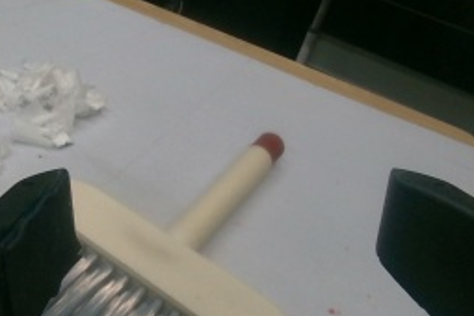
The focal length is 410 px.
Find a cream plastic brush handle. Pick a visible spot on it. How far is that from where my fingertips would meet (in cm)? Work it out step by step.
Where the fingertips would meet: pixel (226, 203), depth ≈ 11.2 cm
Cream plastic brush handle: pixel (190, 231), depth ≈ 23.3 cm
Ahead = object depth − fingertip depth = 23.3 − 11.2 = 12.1 cm
Right of the fingertips ≈ -1.1 cm
Down from the fingertips ≈ 2.3 cm
Total distance = √(ahead² + right² + down²) = √(12.1² + (-1.1)² + 2.3²) = 12.4 cm
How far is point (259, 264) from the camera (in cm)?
23.7
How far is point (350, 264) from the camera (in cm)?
25.2
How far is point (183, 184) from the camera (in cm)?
27.5
